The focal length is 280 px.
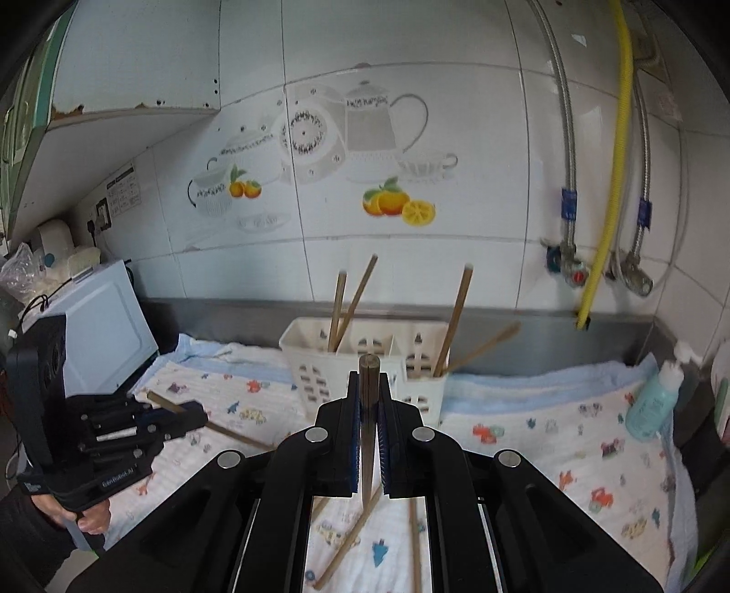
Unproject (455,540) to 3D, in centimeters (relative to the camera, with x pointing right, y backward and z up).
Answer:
(1.9, -4.1, -4.7)

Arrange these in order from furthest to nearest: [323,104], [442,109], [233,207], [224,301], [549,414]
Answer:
[224,301], [233,207], [549,414], [323,104], [442,109]

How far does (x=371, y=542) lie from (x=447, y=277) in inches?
14.24

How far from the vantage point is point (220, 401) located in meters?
0.421

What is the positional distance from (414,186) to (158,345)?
0.701 metres

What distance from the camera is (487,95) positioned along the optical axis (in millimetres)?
256

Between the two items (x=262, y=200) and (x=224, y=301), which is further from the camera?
(x=224, y=301)

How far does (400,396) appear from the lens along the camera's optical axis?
0.313 m

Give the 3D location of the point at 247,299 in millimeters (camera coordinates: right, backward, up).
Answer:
(-223, -505, 22)

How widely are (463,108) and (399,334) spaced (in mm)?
307

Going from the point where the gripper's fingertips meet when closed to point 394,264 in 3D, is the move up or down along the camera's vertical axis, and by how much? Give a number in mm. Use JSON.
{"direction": "up", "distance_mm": 104}

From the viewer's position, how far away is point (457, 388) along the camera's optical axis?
0.409 meters

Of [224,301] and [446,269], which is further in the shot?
[224,301]

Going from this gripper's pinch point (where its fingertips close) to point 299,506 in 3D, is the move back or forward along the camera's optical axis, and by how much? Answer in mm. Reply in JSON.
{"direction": "back", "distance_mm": 77}

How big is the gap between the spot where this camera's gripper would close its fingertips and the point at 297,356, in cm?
20.3

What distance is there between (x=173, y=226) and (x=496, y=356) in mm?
655

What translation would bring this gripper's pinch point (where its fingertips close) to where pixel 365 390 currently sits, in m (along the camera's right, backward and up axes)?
(-0.001, 0.022, 0.005)

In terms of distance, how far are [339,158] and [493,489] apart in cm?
39.1

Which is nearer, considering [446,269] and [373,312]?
[446,269]

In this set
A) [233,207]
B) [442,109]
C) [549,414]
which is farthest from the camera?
[233,207]

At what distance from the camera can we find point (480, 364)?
1.396 feet

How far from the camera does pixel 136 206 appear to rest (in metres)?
0.458

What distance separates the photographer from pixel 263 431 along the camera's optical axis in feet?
1.209

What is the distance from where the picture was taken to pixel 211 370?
1.618ft

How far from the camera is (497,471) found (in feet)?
0.203

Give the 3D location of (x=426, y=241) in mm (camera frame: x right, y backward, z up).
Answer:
(87, -380, 97)
